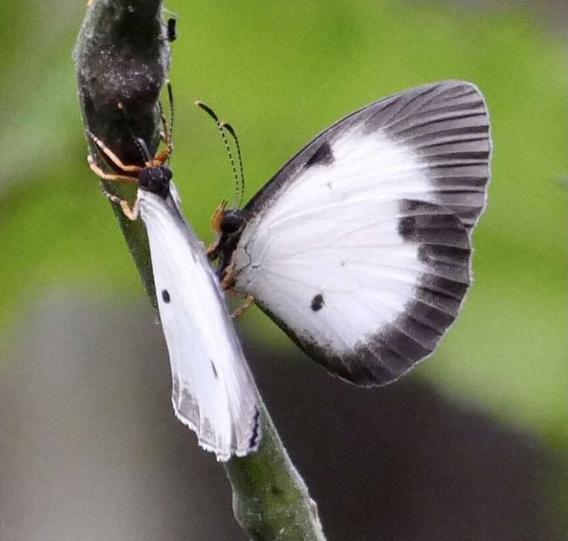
The length of the butterfly at pixel (x=189, y=312) is about 2.4 centimeters.
In camera coordinates, the butterfly at pixel (x=189, y=312) has a depth of 9.6 centimeters.
